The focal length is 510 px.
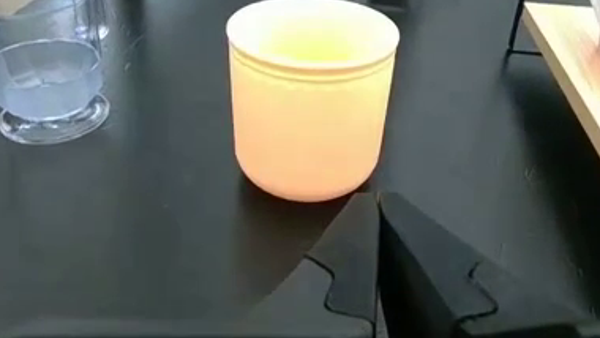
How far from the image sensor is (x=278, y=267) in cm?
25.1

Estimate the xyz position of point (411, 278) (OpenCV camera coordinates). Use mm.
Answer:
(17, 16, 77)

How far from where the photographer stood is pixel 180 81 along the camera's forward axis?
387 millimetres

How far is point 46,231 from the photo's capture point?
0.265 meters

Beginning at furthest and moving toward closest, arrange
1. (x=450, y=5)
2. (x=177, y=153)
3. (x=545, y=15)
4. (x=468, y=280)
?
(x=450, y=5)
(x=545, y=15)
(x=177, y=153)
(x=468, y=280)

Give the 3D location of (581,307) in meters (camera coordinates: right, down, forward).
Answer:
(0.129, 0.063, 0.234)

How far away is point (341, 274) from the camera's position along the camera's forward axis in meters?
0.071

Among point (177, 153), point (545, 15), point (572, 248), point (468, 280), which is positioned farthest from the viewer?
point (545, 15)

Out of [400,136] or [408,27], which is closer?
[400,136]

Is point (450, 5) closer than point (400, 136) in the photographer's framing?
No

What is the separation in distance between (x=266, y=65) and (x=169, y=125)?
131mm

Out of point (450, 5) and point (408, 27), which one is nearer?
point (408, 27)

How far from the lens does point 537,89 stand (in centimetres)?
39.7

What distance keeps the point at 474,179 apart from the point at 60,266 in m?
0.228

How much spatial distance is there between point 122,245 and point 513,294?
226 millimetres

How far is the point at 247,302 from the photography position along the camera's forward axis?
9.20 inches

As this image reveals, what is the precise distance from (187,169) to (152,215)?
0.041m

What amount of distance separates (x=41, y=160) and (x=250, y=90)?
0.146m

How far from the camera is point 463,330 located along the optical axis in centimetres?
5.8

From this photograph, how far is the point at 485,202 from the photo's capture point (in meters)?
0.291

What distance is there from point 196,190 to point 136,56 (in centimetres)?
17.6

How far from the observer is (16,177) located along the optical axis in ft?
0.971

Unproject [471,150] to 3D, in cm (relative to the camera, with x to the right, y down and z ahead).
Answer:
(11.2, -1.2, 33.0)
